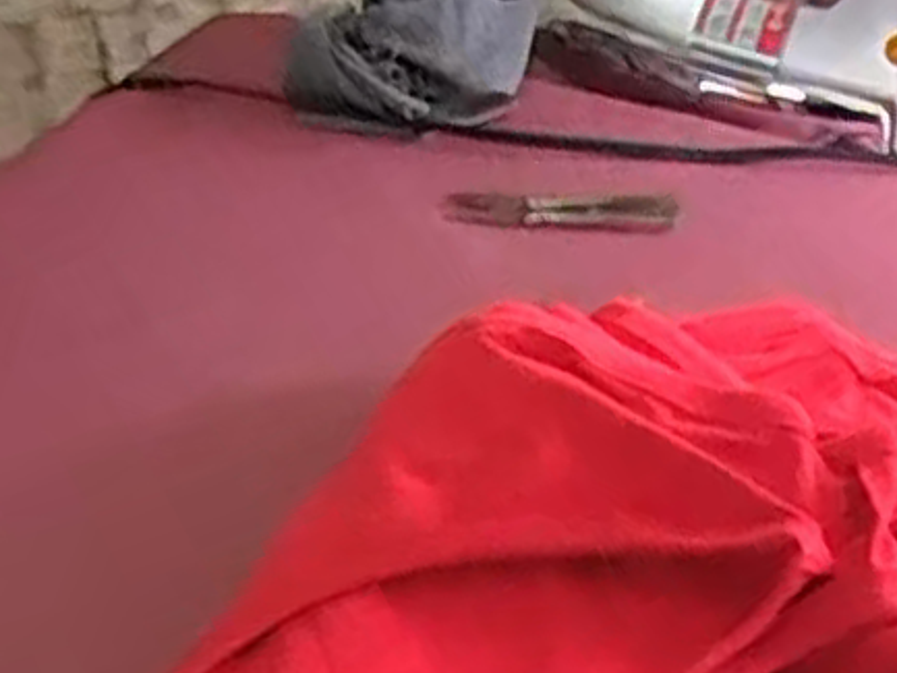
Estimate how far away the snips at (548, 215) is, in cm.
61.9
